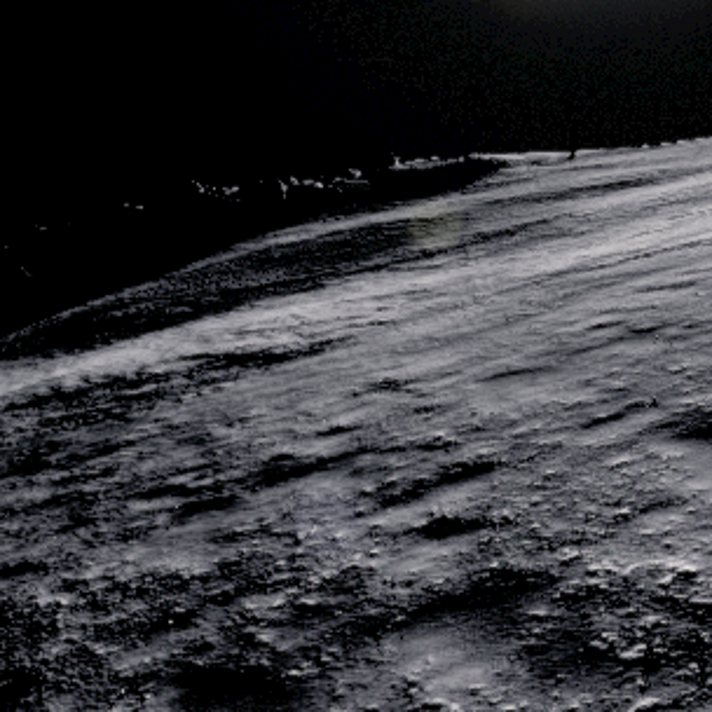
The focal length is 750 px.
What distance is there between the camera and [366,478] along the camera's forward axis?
7651mm

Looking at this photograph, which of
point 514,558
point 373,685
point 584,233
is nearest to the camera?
point 373,685

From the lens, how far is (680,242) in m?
17.7

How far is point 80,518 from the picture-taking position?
33.6ft

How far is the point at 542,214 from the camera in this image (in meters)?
42.5

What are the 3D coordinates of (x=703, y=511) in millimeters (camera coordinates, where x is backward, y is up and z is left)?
(-4665, -988, -2215)

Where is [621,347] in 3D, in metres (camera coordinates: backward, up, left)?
(-9.09, 0.10, -3.29)

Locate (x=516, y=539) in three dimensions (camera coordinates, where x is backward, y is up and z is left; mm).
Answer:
(-5235, -1294, -1139)

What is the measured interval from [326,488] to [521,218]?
1467 inches

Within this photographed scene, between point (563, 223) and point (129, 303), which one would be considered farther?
point (129, 303)

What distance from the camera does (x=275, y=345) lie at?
73.5ft

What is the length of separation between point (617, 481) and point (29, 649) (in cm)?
517

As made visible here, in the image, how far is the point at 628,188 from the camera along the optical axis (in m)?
45.9

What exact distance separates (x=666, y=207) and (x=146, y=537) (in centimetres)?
2675

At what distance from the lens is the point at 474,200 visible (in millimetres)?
58529

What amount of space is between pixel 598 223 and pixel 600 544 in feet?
91.2

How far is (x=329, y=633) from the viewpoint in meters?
4.99

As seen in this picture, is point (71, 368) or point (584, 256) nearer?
point (584, 256)

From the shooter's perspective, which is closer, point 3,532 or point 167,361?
point 3,532

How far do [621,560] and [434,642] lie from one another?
1.24m

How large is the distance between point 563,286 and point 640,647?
43.0 ft

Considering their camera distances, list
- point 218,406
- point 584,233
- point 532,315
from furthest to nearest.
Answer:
point 584,233, point 218,406, point 532,315

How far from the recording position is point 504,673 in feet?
12.9
